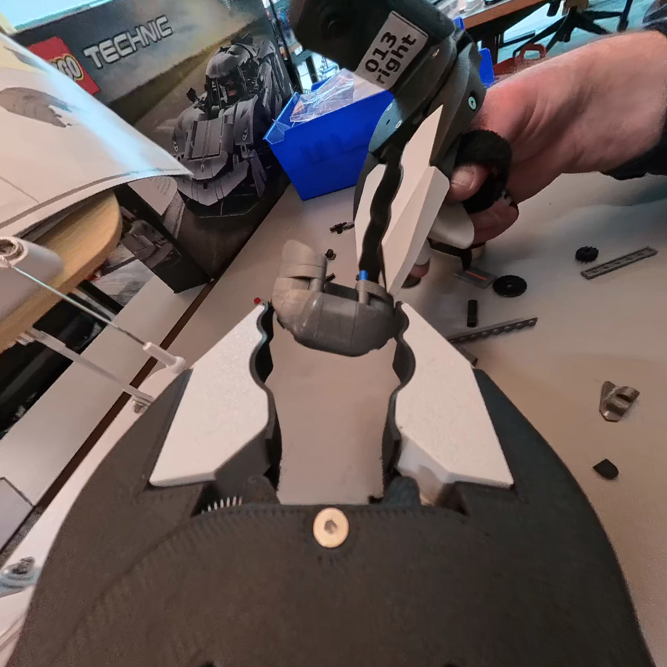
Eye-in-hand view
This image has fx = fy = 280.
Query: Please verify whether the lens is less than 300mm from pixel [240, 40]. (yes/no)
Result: no
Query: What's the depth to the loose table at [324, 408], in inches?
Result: around 9in
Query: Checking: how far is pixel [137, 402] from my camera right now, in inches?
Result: around 10in
